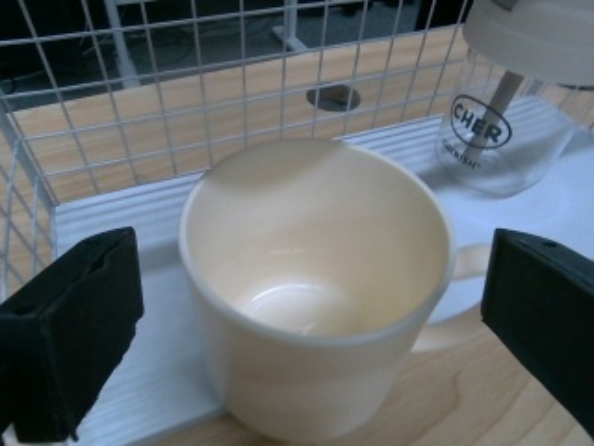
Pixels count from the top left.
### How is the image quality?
Slightly blurry and a bit dim

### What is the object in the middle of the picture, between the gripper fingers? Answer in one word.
Mug

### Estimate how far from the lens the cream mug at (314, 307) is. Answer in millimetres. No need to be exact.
The cream mug at (314, 307) lies at roughly 193 mm from the camera.

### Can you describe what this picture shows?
A cream mug stands between two dark gripper fingers, with a clear container with a pale lid and a wire grid behind it on a wooden surface partly covered by a white ridged sheet.

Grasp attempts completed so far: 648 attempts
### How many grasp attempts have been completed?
648 attempts

